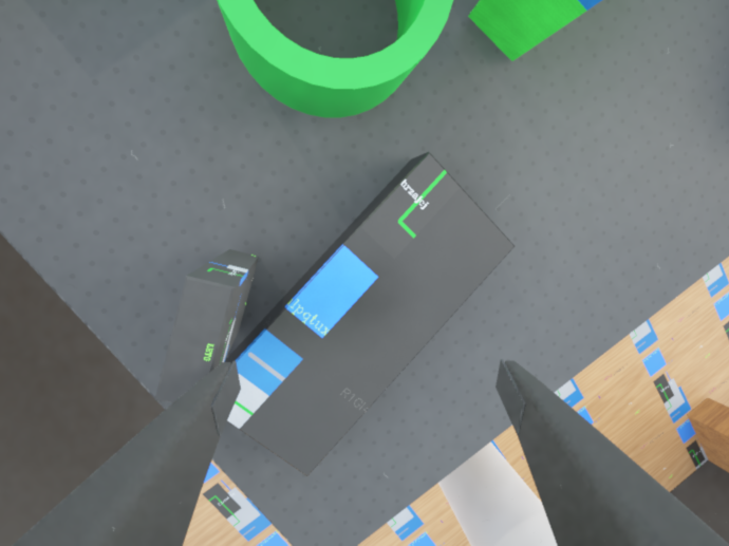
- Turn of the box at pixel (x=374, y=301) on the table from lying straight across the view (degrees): 47
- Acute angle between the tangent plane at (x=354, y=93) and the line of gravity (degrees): 1
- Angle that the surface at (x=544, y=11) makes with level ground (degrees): 90
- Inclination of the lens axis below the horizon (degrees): 75
